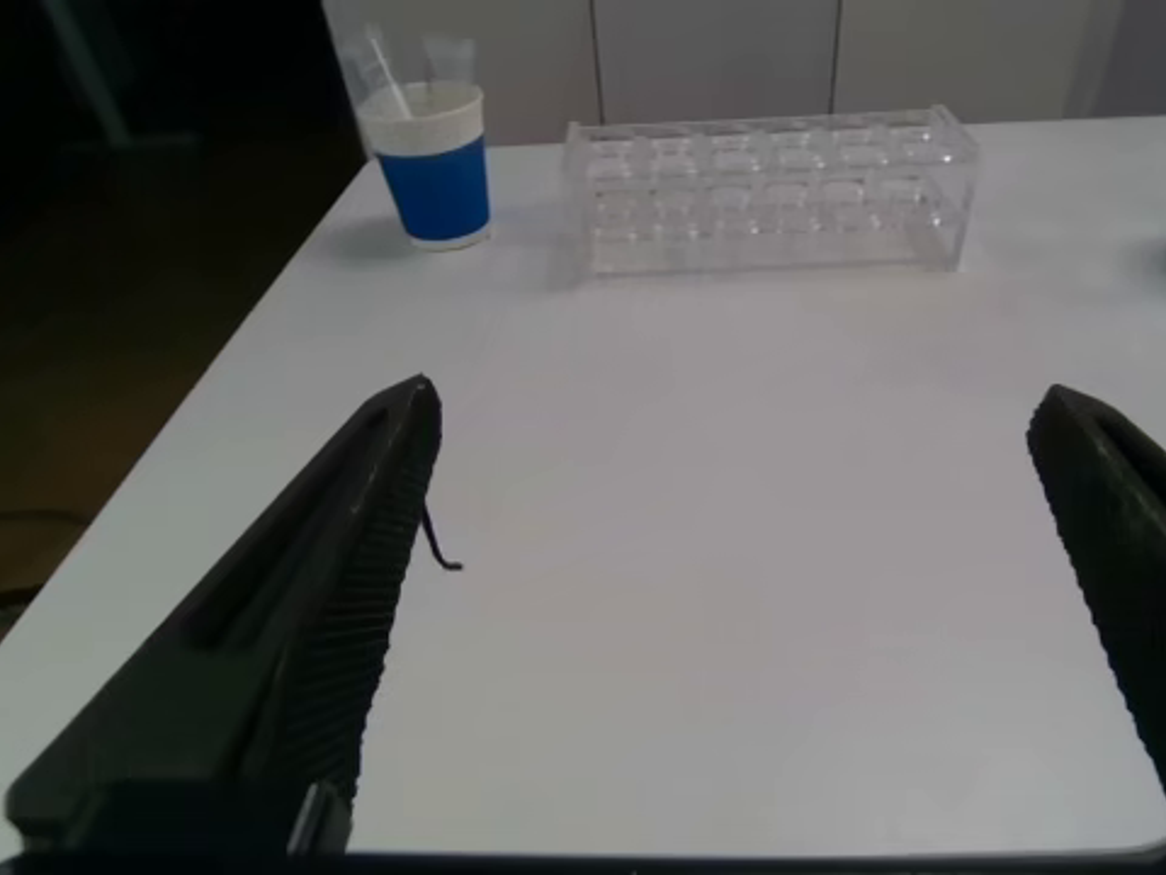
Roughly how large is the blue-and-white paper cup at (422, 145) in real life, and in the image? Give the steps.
Real size ≈ 10.5 cm
Opposite edges: (418, 82), (429, 247)
Size in the image = √((429 - 418)² + (247 - 82)²) = 165 px
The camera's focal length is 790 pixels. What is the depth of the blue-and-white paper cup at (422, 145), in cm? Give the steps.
Depth = focal length · real size / size in the image = 790 · 10.5 / 165 = 50.3 cm
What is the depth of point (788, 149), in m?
0.48
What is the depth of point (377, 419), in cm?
10.3
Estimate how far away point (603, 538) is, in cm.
33.1
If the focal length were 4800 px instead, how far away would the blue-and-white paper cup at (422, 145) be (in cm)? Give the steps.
Depth = focal length · real size / size in the image = 4800 · 10.5 / 165 = 305.5 cm
